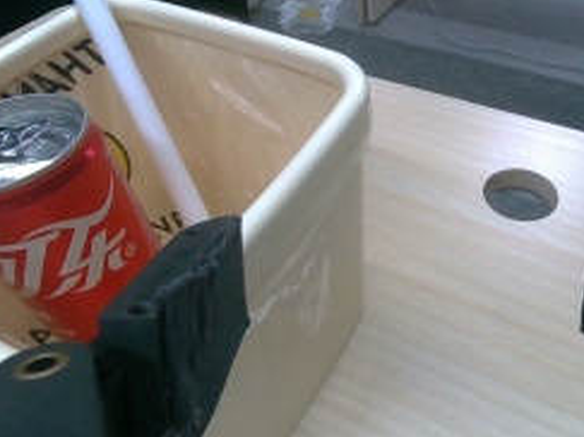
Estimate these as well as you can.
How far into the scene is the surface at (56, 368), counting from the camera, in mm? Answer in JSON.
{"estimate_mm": 67}
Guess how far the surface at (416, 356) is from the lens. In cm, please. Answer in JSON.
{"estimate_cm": 27.3}
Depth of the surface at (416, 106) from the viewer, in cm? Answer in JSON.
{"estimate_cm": 41.8}
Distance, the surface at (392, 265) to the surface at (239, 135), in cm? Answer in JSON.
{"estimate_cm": 12.1}
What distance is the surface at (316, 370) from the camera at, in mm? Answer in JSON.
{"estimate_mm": 254}
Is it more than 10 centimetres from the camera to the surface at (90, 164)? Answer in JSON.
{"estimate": true}
